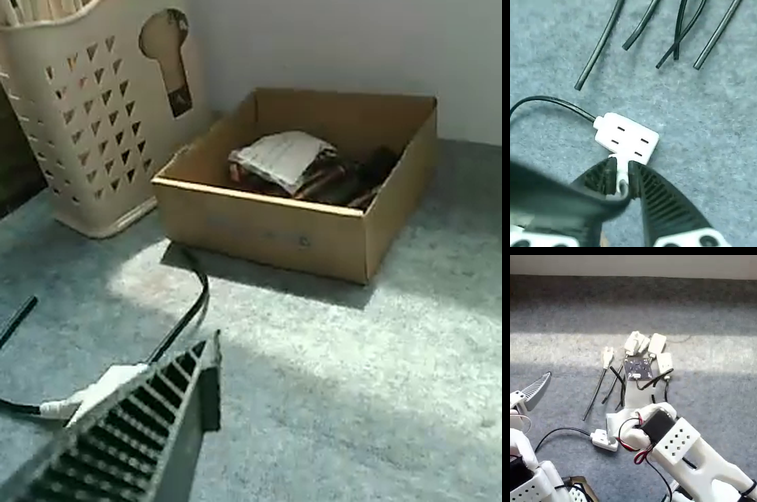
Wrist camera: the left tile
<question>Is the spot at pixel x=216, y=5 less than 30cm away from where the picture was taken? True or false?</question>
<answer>false</answer>
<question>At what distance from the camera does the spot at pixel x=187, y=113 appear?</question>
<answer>48.2cm</answer>
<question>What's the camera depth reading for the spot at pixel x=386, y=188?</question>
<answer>36.1cm</answer>
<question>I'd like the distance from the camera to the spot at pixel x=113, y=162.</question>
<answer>44.0cm</answer>
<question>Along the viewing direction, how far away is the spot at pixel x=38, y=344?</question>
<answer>36.7cm</answer>
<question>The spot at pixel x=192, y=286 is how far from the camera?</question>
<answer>38.8cm</answer>
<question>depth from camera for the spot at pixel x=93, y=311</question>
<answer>38.3cm</answer>
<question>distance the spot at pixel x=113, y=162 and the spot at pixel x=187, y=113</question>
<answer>7.8cm</answer>
